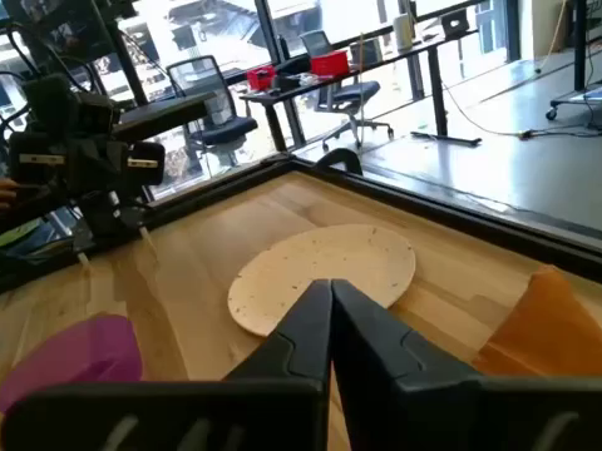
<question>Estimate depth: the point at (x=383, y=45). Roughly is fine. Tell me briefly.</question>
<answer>From the lens, the point at (x=383, y=45) is about 333 centimeters away.</answer>
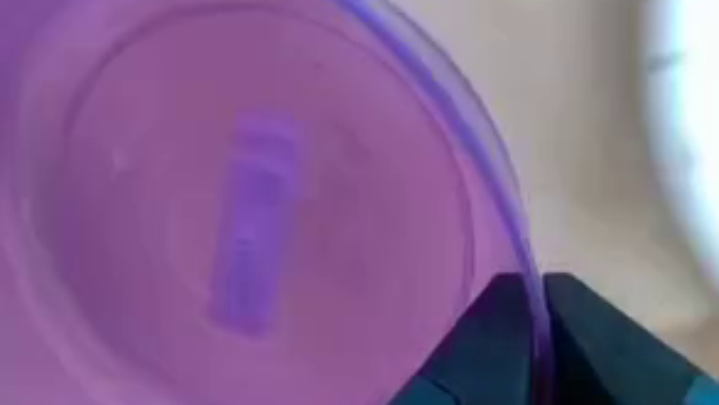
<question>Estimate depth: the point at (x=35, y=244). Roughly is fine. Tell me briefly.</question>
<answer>From the lens, the point at (x=35, y=244) is about 14 centimeters away.</answer>
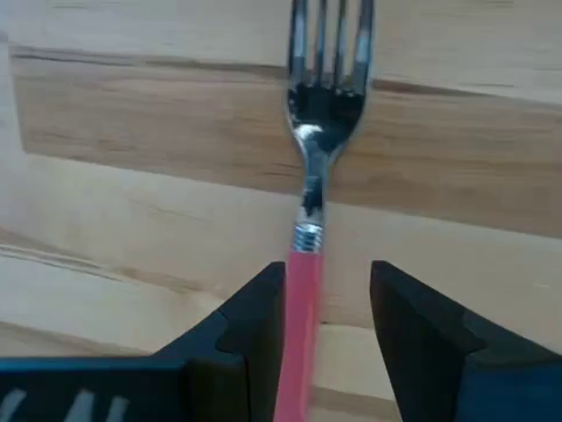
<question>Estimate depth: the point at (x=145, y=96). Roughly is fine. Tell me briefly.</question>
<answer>From the lens, the point at (x=145, y=96) is about 14 centimeters away.</answer>
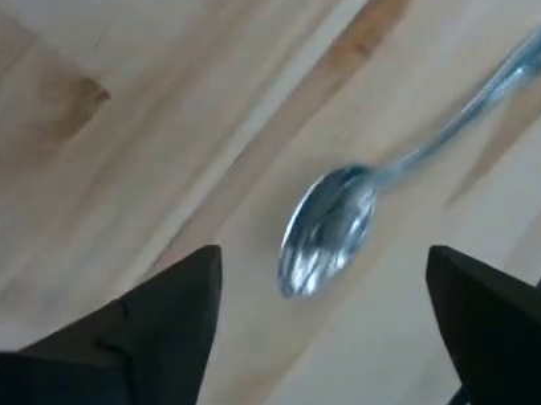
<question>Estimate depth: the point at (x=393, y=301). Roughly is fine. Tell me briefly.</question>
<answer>From the lens, the point at (x=393, y=301) is about 21 centimeters away.</answer>
